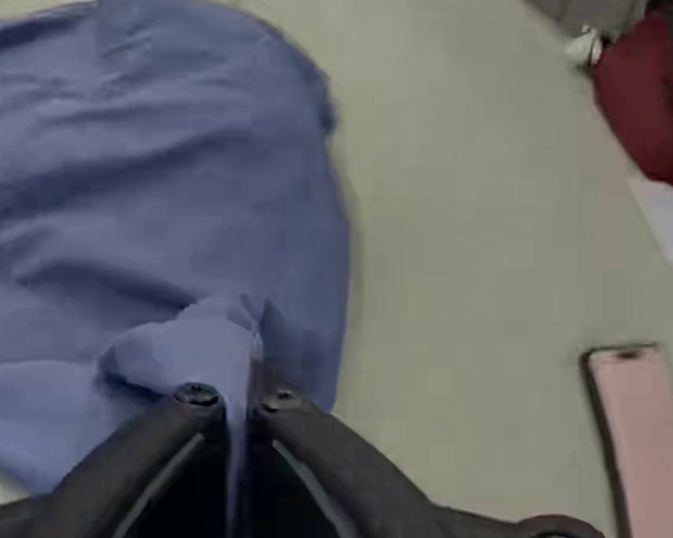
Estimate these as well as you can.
Kindly provide the distance between pixel <381, 9> and pixel <6, 120>.
A) 488 millimetres B) 975 millimetres C) 3893 millimetres D) 1948 millimetres
Answer: A)
does the camera sit more than 130 millimetres from pixel <394, 267>
A) No B) Yes
Answer: B)
Estimate how far pixel <391, 54> lies from pixel <355, 373> in the physical scene.
A) 170 millimetres B) 364 millimetres
Answer: B)
dist pixel <394, 267> to pixel <583, 347>?
A) 280 millimetres B) 131 millimetres C) 599 millimetres D) 1280 millimetres
Answer: B)
